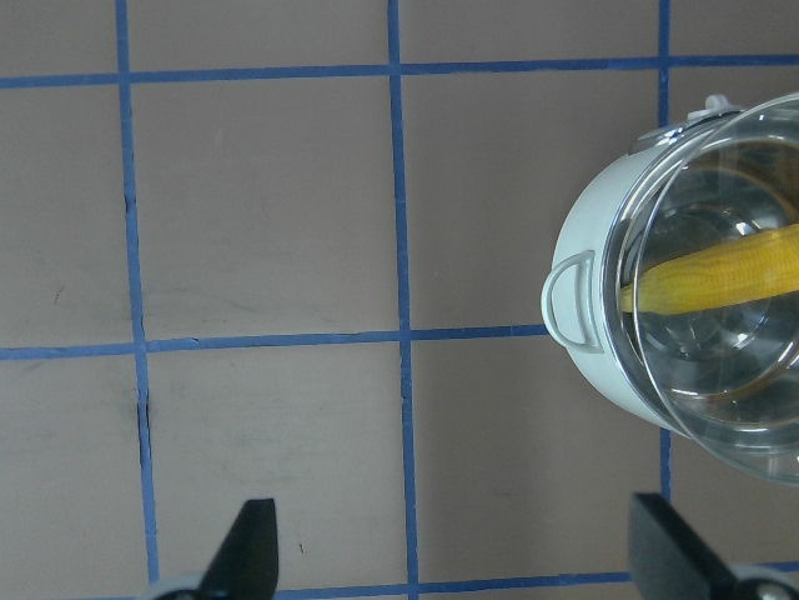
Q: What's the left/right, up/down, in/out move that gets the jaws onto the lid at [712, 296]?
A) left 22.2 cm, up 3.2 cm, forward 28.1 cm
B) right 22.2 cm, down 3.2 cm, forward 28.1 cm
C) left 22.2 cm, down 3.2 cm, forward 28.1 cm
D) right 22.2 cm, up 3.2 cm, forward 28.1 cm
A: D
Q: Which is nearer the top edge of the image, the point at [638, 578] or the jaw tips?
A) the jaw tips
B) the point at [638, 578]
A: A
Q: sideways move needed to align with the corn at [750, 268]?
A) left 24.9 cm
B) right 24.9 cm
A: B
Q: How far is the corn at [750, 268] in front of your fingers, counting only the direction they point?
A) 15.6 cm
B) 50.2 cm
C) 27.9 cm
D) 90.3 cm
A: C
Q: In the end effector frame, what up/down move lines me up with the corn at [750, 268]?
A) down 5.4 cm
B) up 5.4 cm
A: B
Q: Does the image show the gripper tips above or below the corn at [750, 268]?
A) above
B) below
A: B
